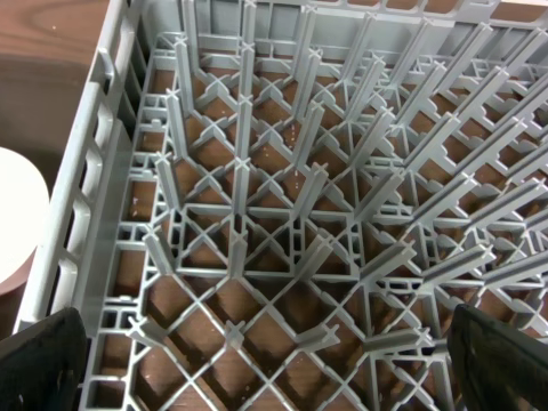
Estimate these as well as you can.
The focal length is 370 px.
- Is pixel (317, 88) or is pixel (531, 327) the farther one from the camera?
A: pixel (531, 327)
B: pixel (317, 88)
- B: pixel (317, 88)
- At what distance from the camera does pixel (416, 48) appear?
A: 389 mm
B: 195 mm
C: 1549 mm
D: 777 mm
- A: 389 mm
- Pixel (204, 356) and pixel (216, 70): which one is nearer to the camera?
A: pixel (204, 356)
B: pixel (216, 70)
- A: pixel (204, 356)
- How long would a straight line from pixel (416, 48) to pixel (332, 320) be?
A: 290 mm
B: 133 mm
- A: 290 mm
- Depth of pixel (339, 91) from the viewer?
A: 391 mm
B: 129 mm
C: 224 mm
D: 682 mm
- A: 391 mm
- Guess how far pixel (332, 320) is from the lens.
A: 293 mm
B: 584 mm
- A: 293 mm
